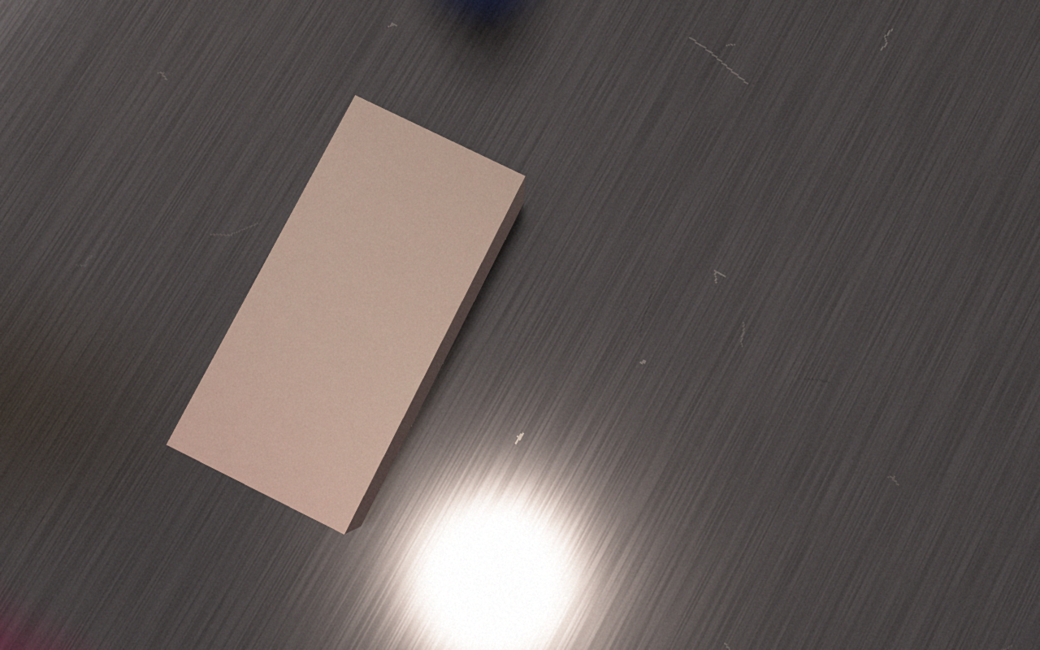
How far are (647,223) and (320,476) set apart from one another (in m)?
0.115

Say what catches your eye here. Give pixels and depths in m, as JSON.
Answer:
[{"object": "block", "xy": [351, 316], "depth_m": 0.234}]

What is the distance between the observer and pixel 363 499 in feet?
0.756

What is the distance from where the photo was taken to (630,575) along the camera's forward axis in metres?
0.251

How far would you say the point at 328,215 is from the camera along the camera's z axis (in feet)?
0.780

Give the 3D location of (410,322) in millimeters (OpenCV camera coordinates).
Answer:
(-28, -1, 234)

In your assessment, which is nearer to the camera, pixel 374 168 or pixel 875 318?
pixel 374 168

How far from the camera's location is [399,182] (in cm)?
23.9

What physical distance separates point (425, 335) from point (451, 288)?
14 mm

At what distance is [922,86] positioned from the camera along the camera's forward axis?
0.271m

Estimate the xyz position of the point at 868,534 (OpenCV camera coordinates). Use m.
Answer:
(0.096, 0.058, 0.253)

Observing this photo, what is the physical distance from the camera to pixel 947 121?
27.0 cm

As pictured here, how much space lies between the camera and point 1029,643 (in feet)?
0.817

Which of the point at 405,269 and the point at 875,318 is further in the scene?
the point at 875,318

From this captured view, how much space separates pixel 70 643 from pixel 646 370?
6.84 inches

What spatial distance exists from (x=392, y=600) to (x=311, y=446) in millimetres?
52

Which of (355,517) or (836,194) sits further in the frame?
(836,194)

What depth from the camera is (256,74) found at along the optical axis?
270 millimetres
